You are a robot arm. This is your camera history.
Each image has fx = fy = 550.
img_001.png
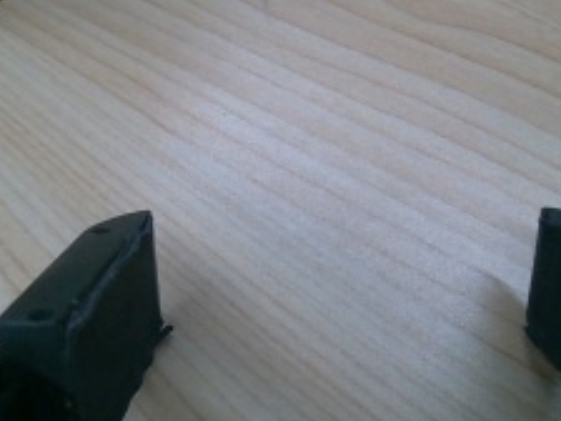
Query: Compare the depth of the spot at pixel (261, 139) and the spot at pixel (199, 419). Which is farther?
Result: the spot at pixel (261, 139)
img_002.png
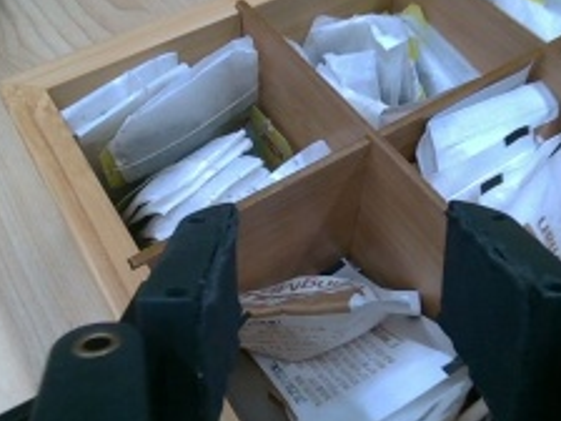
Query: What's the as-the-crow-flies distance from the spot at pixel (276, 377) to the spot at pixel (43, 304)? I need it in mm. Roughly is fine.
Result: approx. 110 millimeters
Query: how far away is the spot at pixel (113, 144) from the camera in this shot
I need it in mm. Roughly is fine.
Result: approx. 167 millimeters
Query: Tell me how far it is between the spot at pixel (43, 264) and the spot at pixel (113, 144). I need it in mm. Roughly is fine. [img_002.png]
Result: approx. 74 millimeters
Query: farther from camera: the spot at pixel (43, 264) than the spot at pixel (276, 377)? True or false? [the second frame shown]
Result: true
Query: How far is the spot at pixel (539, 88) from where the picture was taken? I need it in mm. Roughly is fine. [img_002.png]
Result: approx. 171 millimeters
